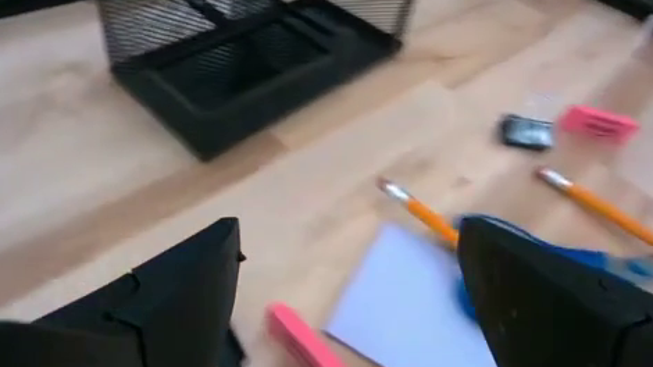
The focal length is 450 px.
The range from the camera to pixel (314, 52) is 29.9 centimeters.
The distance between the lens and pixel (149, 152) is 25.8 centimeters.
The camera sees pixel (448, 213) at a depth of 27.0 centimeters.
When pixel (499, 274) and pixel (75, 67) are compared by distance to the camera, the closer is pixel (499, 274).
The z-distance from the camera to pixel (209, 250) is 8.5 centimeters.
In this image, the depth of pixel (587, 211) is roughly 29.1 centimeters.
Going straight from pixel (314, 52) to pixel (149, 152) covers 12.5 centimeters.
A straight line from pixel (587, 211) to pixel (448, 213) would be 9.6 centimeters long.
